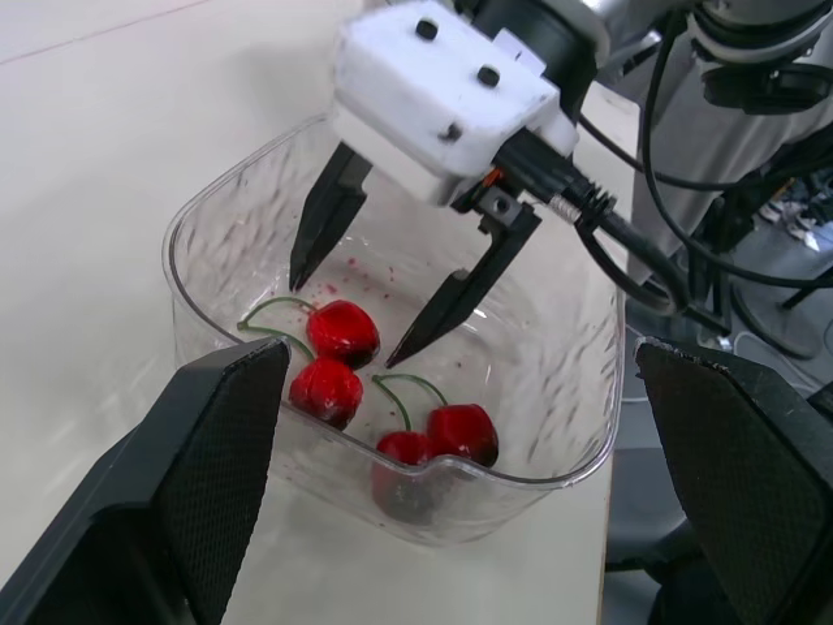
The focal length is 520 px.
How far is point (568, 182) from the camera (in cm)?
13.0
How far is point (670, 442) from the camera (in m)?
0.089
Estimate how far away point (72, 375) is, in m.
0.179
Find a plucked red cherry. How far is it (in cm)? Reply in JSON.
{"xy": [326, 389], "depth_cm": 19.4}
